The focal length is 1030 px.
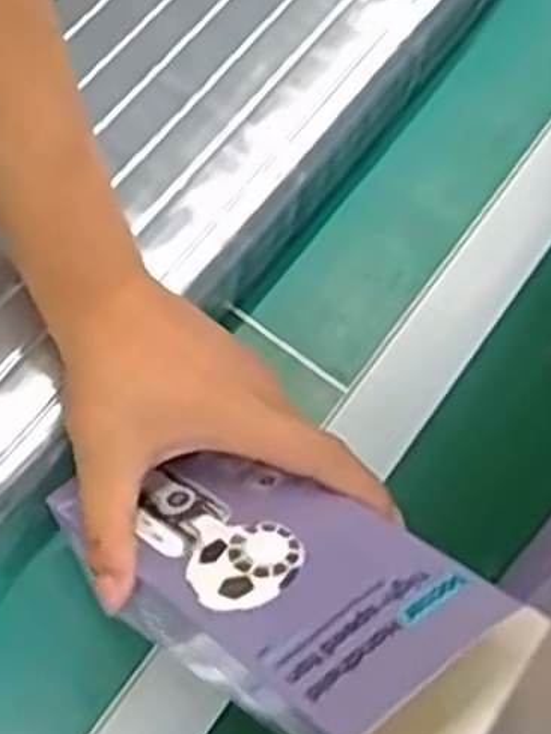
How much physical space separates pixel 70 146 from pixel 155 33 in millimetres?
154

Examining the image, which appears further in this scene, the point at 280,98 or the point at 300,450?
the point at 280,98

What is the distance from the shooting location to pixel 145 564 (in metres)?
0.406

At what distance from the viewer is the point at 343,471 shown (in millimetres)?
411

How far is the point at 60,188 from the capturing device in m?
0.394

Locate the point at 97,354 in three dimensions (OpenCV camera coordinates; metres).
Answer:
(-0.072, -0.005, 0.412)

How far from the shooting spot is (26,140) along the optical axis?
1.242ft

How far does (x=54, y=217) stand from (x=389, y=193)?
26.4 centimetres

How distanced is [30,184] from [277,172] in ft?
0.503

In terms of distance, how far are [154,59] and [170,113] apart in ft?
0.105

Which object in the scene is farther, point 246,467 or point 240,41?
point 240,41

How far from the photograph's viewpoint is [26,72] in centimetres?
36.4

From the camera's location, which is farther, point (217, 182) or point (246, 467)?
point (217, 182)

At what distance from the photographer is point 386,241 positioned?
593 mm

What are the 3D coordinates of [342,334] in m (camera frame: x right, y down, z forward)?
(0.035, -0.018, 0.565)

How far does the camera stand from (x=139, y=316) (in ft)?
1.364

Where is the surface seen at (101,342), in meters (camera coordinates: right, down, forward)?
(-0.070, -0.010, 0.412)

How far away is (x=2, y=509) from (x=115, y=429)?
12.4 centimetres

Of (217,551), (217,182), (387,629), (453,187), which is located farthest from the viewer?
(453,187)

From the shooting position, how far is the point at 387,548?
38.8 cm

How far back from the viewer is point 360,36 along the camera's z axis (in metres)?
0.530

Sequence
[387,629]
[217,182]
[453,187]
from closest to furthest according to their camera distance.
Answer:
[387,629]
[217,182]
[453,187]

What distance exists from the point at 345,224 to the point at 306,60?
108mm
